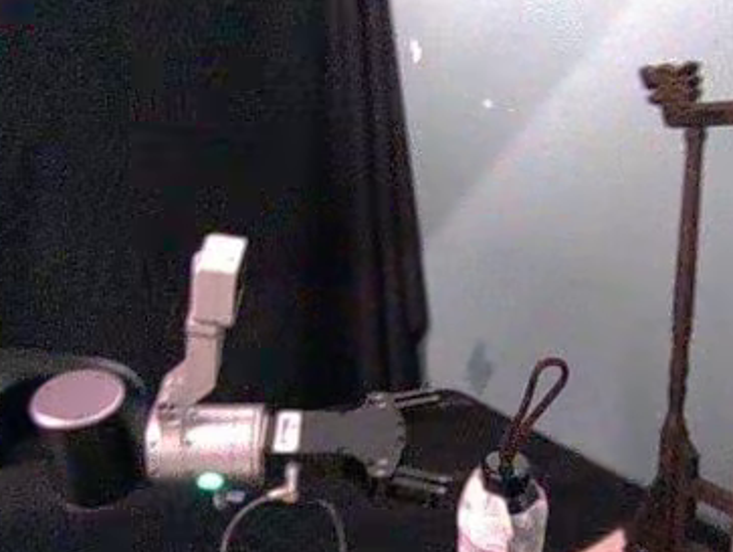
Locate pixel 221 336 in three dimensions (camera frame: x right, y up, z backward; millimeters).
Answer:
(-90, -39, -509)

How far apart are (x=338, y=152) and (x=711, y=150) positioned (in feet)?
2.04

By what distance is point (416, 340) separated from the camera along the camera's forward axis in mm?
1185

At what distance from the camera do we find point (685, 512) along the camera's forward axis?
499 millimetres

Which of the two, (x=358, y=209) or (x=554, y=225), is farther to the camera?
(x=358, y=209)

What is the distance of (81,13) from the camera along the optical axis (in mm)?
1013

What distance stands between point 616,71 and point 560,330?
278 millimetres

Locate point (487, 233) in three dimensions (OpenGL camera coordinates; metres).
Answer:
(0.149, 0.051, -0.973)

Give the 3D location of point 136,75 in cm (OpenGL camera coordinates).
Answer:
(-28.1, 24.5, -104.3)

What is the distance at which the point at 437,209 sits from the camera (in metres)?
1.10

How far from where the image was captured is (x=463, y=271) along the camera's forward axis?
1050 mm

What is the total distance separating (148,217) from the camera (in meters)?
1.06

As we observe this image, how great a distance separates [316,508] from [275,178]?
519 millimetres

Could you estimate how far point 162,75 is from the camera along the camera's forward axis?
105.6 centimetres

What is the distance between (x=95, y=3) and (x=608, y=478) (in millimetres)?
812

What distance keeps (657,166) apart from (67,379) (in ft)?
1.65

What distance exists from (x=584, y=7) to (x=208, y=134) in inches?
20.90

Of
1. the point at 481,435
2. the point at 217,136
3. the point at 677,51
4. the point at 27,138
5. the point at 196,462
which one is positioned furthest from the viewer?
the point at 217,136

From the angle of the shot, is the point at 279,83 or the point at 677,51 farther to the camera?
the point at 279,83

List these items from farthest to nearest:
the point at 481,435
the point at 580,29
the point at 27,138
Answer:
the point at 27,138 > the point at 481,435 > the point at 580,29

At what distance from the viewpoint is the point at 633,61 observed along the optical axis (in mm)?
698

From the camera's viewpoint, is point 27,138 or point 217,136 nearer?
point 27,138

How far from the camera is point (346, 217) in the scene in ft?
3.82
